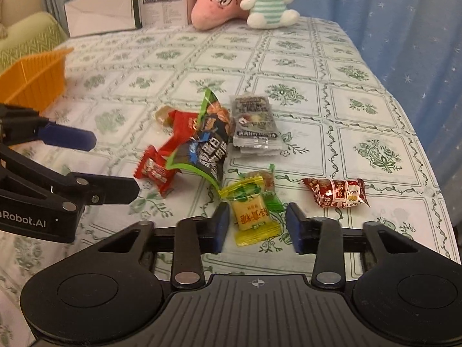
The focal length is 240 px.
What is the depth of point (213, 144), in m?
0.19
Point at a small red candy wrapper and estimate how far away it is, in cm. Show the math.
Position in the image: (331, 194)
Edge pixels: (335, 180), (335, 207)
Size in the image = 207 − 180 = 27 px
Actual size ≈ 2.1 cm
Depth = focal length × actual size / size in the image = 240 × 2.1 / 27 = 18.7 cm
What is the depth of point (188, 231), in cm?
8.3
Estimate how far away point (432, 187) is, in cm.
19.6
